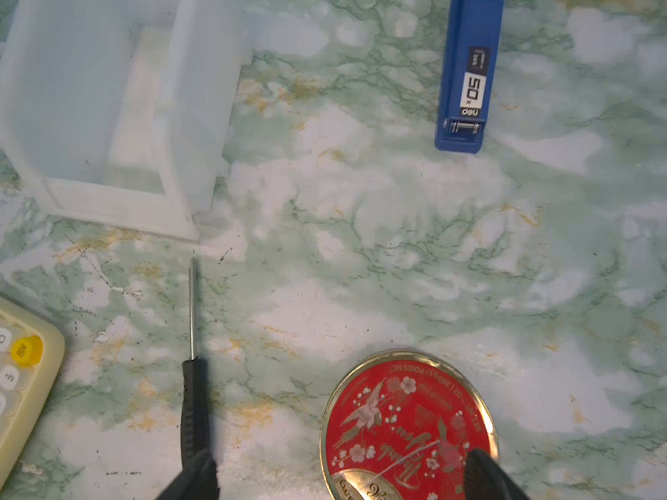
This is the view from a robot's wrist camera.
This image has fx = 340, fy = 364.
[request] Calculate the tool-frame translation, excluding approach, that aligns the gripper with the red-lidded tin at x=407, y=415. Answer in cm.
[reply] right 4.4 cm, down 6.1 cm
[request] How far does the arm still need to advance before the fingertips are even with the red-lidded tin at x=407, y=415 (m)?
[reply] about 0.072 m
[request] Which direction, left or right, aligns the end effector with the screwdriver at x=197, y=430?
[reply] left
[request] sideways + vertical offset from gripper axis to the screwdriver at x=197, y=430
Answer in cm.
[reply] left 8.7 cm, down 9.9 cm
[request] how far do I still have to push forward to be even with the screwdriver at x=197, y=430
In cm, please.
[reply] about 9.6 cm
